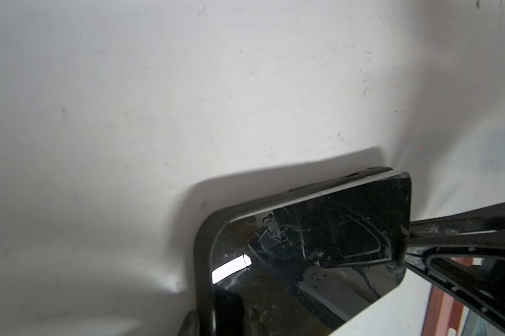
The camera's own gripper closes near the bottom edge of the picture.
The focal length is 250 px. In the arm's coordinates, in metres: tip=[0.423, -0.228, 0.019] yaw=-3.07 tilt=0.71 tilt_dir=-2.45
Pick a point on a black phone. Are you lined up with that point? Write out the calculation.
Black phone: at (298, 253)
Where the gripper would land if lowered vertically: (218, 322)
Error right in the image ≈ 0.035 m
Error up in the image ≈ 0.021 m
Image right, in the arm's axes = (cos(yaw), sin(yaw)) = (cos(-3.07), sin(-3.07)) = (-0.997, -0.072)
Image up, in the arm's axes = (-sin(yaw), cos(yaw)) = (0.072, -0.997)
Move = error right × image right + error up × image up = 0.035 × (-0.997, -0.072) + 0.021 × (0.072, -0.997) = (-0.033, -0.023) m
Target = tip + move = (0.423, -0.228) + (-0.033, -0.023) = (0.390, -0.251) m
Distance to move = √((-0.033)² + (-0.023)²) = 0.040 m
Lined up (within 0.02 m)? 0.040 ≥ 0.02, so no
